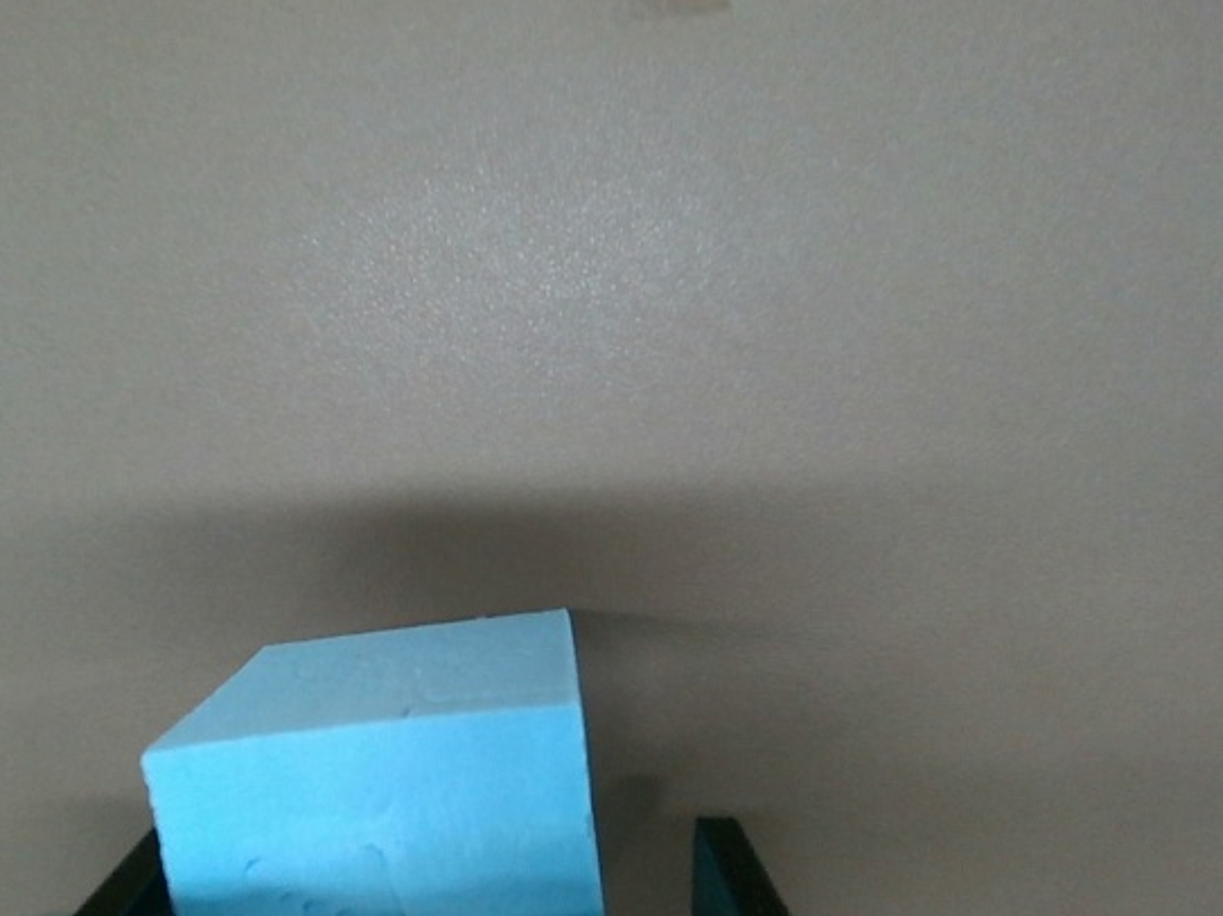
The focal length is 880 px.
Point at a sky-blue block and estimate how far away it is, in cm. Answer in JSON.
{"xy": [373, 802], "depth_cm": 12.0}
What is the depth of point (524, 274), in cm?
16.7
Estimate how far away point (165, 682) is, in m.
0.178
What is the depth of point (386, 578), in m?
0.174
